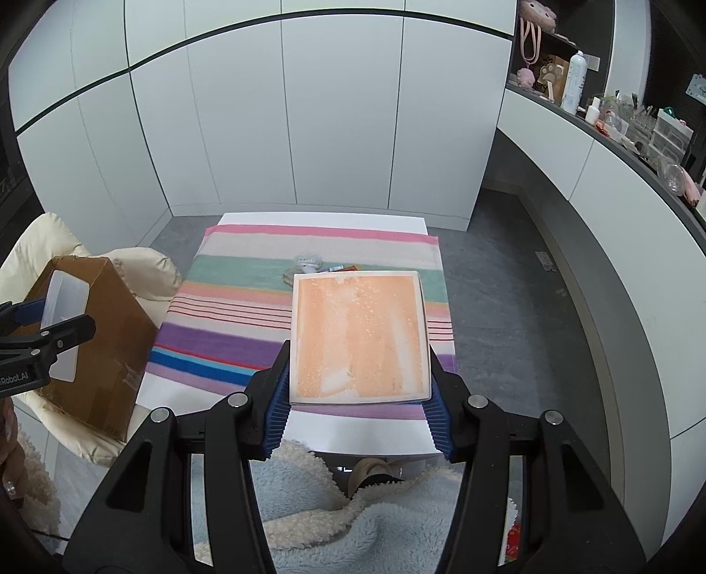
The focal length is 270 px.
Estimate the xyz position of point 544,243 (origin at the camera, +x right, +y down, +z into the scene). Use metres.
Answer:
(1.139, -0.209, 1.336)

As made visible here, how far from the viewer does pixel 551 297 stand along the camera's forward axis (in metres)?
1.075

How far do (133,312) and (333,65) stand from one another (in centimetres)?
105.6

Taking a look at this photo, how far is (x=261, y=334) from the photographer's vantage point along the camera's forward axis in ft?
1.464

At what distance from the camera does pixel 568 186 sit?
1.670 ft

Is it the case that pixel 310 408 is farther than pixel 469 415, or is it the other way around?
pixel 310 408

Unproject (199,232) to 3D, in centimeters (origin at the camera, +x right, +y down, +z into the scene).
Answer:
(-87.6, -26.0, 134.8)

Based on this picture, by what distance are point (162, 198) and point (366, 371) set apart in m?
1.811

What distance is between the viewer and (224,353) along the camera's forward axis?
1.365ft

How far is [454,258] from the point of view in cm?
122.9

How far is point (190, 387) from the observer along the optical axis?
0.369m

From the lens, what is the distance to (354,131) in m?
1.044

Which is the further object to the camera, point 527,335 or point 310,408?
point 527,335

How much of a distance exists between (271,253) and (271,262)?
0.096 ft

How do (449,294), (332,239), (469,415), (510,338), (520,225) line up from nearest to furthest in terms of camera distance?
(469,415), (332,239), (510,338), (449,294), (520,225)

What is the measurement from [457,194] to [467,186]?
0.218ft

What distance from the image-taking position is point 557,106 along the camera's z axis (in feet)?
1.737

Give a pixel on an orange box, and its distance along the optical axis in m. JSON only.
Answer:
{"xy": [358, 340], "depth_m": 0.095}
